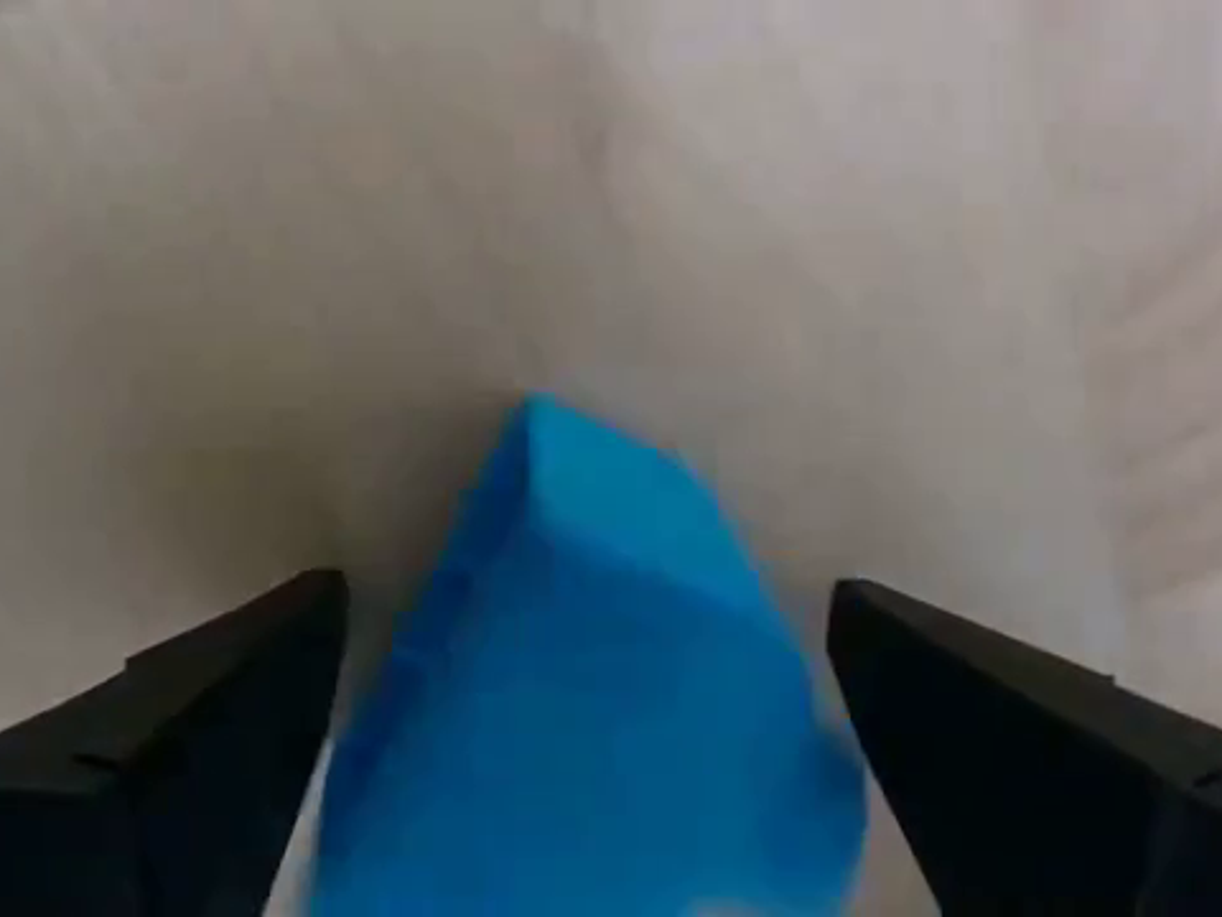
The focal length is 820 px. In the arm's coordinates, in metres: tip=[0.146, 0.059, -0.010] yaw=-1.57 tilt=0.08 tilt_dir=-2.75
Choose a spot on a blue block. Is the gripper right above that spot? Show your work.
Blue block: at (591, 765)
Going straight down, the gripper lands at: (600, 600)
Gap right in the image ≈ -0.003 m
Gap up in the image ≈ -0.006 m
Image right, in the arm's axes = (cos(yaw), sin(yaw)) = (cos(-1.57), sin(-1.57)) = (0.001, -1.000)
Image up, in the arm's axes = (-sin(yaw), cos(yaw)) = (1.000, 0.001)
Move = gap right × image right + gap up × image up = -0.003 × (0.001, -1.000) + (-0.006) × (1.000, 0.001) = (-0.006, 0.003) m
New position = tip + move = (0.146, 0.059) + (-0.006, 0.003) = (0.140, 0.062) m
Distance to move = √((-0.006)² + 0.003²) = 0.007 m
Lined up (within 0.02 m)? 0.007 < 0.02, so yes
